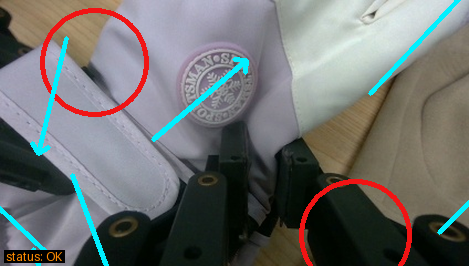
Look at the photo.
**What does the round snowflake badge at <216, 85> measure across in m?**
0.027

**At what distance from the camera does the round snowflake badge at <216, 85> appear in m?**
0.081

